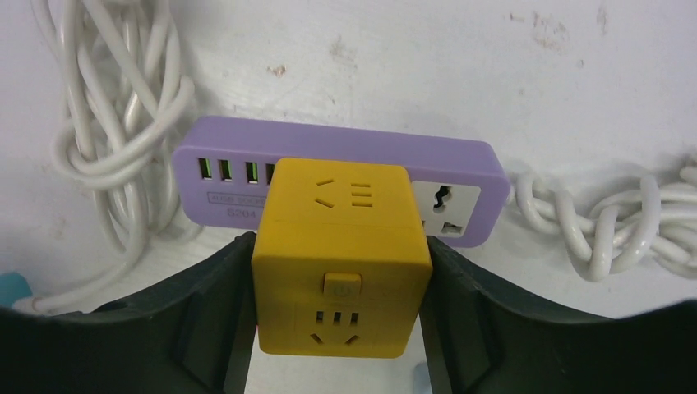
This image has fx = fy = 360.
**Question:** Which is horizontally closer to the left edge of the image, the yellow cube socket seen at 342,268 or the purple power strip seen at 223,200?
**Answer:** the purple power strip

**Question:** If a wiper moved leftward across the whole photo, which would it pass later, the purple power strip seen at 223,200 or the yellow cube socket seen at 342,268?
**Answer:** the purple power strip

